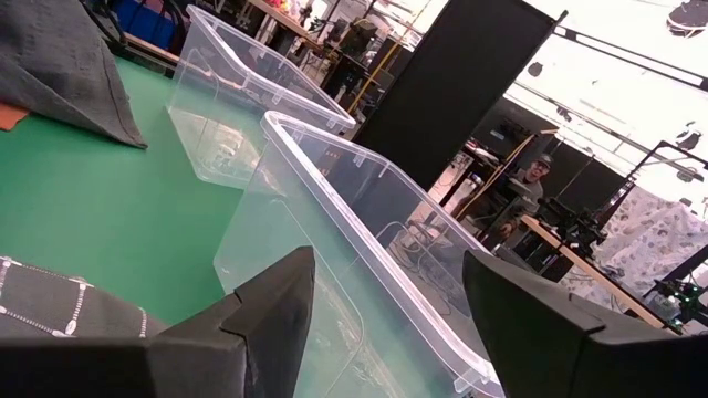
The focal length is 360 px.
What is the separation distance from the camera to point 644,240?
319.9cm

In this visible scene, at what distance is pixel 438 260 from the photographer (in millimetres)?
371

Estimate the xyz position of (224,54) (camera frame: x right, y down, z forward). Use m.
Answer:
(-0.152, -0.165, 0.405)

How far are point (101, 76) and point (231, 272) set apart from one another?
31.9 centimetres

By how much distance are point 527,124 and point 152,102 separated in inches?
110.31

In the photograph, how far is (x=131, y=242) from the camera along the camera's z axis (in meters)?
0.322

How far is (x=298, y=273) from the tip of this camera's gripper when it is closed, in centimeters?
3.5

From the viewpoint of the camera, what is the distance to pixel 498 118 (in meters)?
2.876

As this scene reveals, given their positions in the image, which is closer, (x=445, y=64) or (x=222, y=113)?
(x=222, y=113)

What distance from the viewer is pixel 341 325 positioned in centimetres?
22.2

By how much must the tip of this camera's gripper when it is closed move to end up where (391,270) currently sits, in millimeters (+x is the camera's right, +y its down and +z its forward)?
(7, 19, 80)

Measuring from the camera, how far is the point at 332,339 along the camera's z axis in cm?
22.6

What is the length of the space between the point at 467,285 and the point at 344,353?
139 millimetres

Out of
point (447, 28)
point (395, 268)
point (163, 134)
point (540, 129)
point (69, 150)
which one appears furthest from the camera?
point (540, 129)

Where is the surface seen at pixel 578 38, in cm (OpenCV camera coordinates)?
(223.5, -164.2, 360.6)

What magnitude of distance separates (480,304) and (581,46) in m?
4.503

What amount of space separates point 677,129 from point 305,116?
439.5 centimetres

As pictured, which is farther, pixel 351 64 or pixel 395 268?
pixel 351 64

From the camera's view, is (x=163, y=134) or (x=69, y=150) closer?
(x=69, y=150)

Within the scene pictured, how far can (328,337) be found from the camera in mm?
229

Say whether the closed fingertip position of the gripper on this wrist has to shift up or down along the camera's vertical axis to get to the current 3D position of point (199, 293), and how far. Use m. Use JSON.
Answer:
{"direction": "down", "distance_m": 0.066}

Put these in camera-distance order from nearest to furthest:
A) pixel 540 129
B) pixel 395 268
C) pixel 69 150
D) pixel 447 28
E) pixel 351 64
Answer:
pixel 395 268
pixel 69 150
pixel 447 28
pixel 540 129
pixel 351 64

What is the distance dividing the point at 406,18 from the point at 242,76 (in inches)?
197.63

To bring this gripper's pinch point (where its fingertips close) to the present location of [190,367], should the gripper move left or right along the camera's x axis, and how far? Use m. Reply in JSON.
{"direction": "left", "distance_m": 0.030}

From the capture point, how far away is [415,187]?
39.5 centimetres

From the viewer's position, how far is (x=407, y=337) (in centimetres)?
18.7

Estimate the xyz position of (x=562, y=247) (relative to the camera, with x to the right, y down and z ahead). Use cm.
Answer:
(121.9, 28.2, 212.4)
